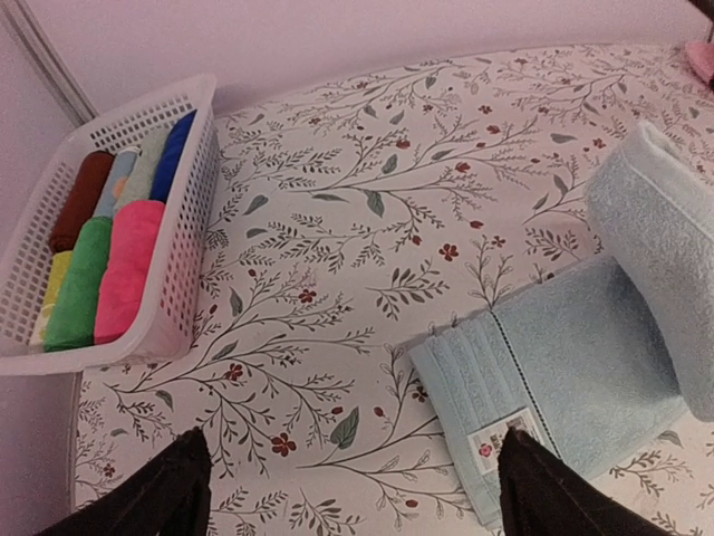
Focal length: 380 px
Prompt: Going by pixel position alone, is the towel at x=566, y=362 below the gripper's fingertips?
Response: no

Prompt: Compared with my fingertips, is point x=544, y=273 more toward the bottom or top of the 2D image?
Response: top

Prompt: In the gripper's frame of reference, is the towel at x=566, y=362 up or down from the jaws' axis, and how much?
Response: 8.8 centimeters down

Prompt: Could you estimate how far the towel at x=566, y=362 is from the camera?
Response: 24.9 centimeters

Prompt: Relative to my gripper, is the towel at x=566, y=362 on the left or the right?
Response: right

